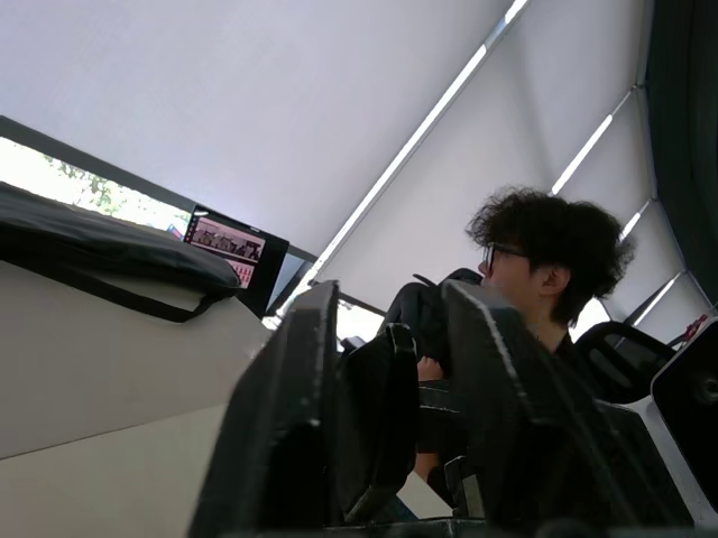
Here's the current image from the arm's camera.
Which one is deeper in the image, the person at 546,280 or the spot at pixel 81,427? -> The person at 546,280
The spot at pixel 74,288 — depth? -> 44.8 cm
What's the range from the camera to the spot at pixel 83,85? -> 71.3 cm
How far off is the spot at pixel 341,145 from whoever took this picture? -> 128.4 cm
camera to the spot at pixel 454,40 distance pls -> 132.7 cm
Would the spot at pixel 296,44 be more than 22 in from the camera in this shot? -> Yes
